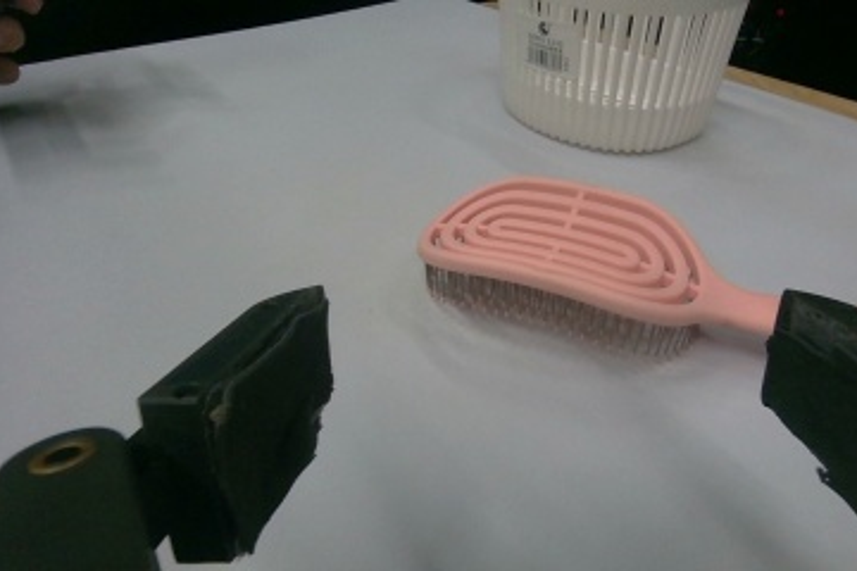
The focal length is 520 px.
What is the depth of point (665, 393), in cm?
19.0
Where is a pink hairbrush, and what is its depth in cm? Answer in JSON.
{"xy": [563, 255], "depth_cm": 19.5}
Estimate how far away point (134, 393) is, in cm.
18.8
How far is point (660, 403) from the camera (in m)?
0.187
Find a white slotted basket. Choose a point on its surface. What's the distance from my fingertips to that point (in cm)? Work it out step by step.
Where the fingertips would meet: at (535, 315), depth ≈ 11.2 cm
White slotted basket: at (612, 63), depth ≈ 29.2 cm
Ahead = object depth − fingertip depth = 29.2 − 11.2 = 18.0 cm
Right of the fingertips ≈ 5.8 cm
Down from the fingertips ≈ -13.2 cm
Total distance = √(ahead² + right² + down²) = √(18.0² + 5.8² + (-13.2)²) = 23.1 cm
